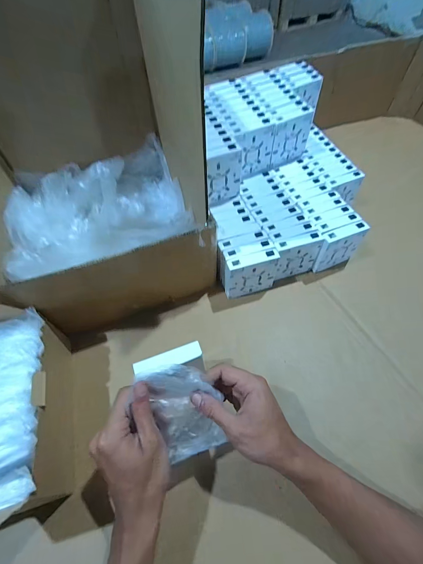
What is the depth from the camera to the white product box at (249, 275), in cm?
46.7
